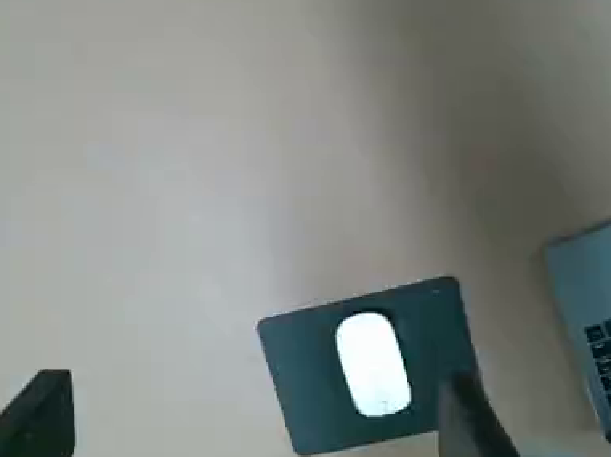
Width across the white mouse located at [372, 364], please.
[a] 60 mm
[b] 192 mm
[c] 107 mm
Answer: [a] 60 mm
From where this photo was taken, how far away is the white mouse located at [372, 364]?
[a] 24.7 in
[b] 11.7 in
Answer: [a] 24.7 in
